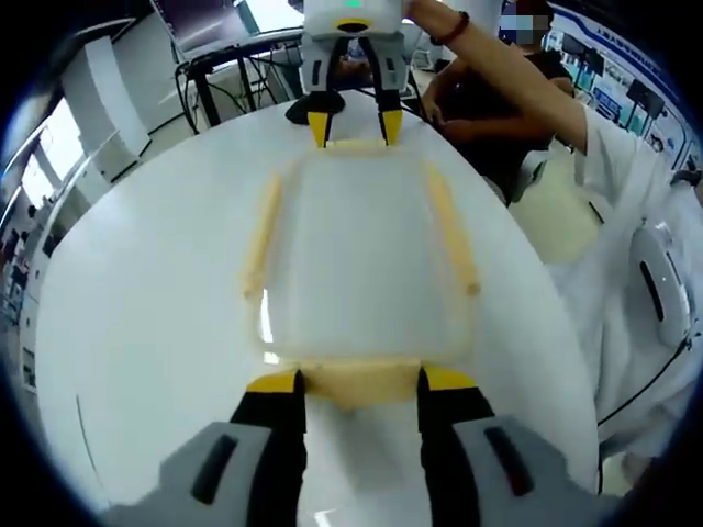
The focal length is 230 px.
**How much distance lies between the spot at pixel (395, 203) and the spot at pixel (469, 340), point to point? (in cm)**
Approx. 11.8 cm.

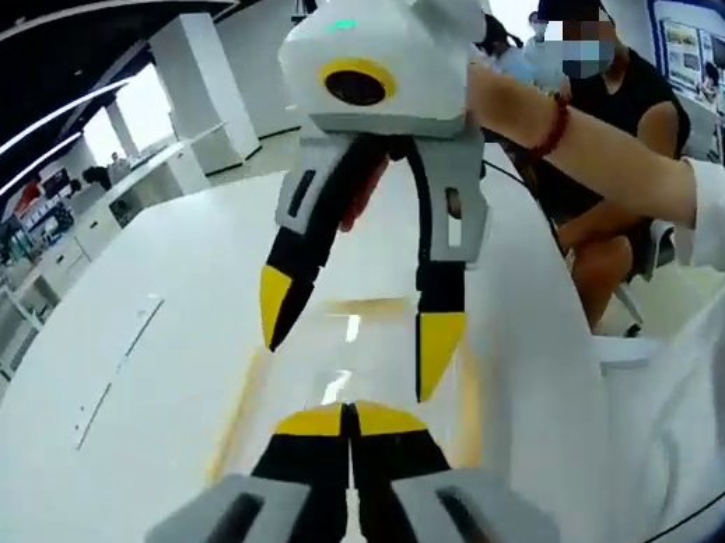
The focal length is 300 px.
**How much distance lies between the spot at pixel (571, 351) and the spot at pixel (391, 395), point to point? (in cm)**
Approx. 15.9 cm.

